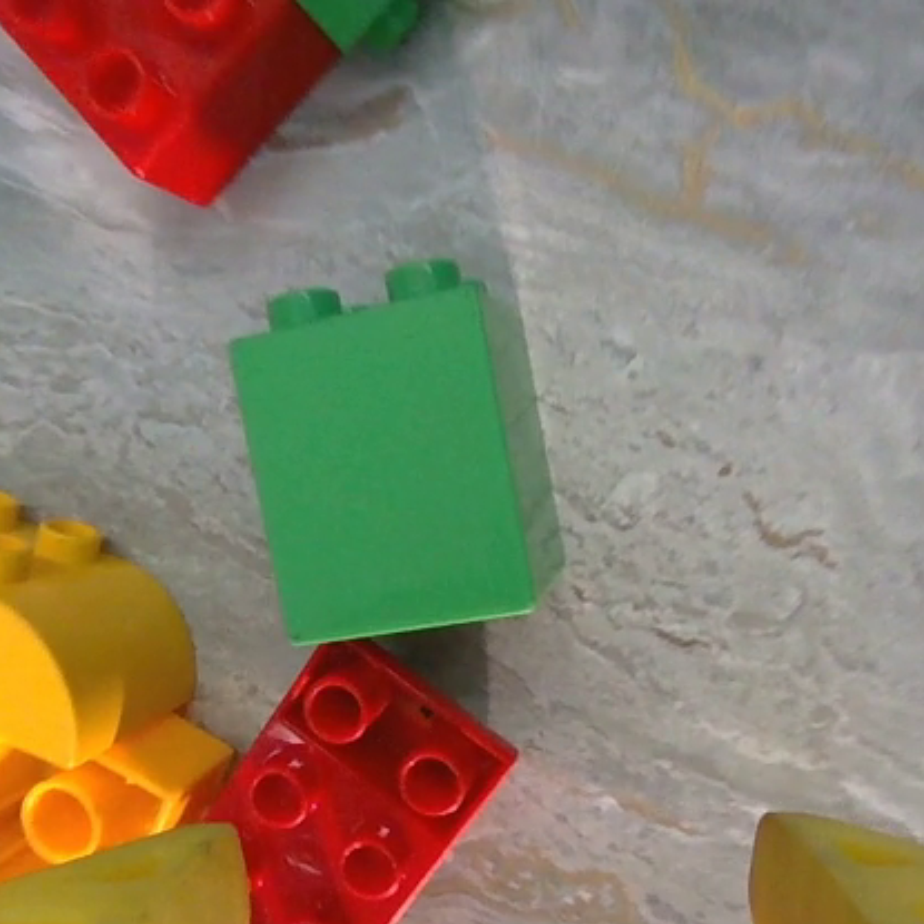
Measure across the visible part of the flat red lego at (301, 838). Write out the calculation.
True size ≈ 3.2 cm
Edge pixels: (227, 783), (404, 914)
Size in pixels = √((404 - 227)² + (914 - 783)²) = 220 px
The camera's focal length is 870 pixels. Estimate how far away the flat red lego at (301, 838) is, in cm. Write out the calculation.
Depth = focal length · true size / size in pixels = 870 · 3.2 / 220 = 12.7 cm
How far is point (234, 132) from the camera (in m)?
0.12
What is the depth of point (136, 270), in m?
0.14
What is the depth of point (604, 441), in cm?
12.8
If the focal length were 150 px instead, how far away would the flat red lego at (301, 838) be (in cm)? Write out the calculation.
Depth = focal length · true size / size in pixels = 150 · 3.2 / 220 = 2.2 cm
